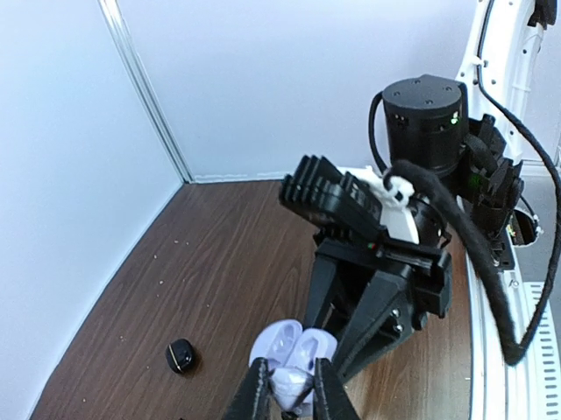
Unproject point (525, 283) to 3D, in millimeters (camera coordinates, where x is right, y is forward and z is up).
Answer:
(351, 333, -96)

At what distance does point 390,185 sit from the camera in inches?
5.52

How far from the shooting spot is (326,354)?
0.498 feet

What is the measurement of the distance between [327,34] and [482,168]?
432 millimetres

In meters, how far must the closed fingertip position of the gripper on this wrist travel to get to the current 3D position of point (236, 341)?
0.349

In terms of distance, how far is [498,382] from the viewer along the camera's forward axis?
0.841ft

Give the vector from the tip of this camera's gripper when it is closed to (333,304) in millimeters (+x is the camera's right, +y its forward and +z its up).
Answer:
(30, 102, -6)

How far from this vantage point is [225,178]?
0.780m

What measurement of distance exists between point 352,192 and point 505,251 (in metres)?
0.402

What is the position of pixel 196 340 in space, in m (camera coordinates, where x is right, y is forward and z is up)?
(-0.144, 0.423, -0.191)

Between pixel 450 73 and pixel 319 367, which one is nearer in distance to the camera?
pixel 319 367

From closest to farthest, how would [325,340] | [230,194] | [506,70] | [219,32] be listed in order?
[325,340], [506,70], [219,32], [230,194]

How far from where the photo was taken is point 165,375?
15.13 inches

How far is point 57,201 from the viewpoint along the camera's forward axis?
0.487m

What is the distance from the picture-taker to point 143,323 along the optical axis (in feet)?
1.549

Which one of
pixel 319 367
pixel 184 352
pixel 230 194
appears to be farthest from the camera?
pixel 230 194

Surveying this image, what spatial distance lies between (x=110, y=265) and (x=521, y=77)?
0.820 metres

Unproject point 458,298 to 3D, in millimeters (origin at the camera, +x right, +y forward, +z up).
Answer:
(242, 361, -113)

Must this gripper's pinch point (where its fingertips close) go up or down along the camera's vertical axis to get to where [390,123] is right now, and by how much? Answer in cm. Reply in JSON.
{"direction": "up", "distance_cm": 11.9}

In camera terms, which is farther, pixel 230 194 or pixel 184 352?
pixel 230 194

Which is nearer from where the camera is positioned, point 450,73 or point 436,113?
point 436,113

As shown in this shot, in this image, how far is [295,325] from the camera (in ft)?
0.538

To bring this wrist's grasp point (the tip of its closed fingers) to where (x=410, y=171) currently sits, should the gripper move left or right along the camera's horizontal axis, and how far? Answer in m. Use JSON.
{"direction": "right", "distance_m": 0.043}

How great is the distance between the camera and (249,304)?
1.487ft

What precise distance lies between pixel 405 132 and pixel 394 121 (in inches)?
0.41

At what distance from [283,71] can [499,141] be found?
0.476m

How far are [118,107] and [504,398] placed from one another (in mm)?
926
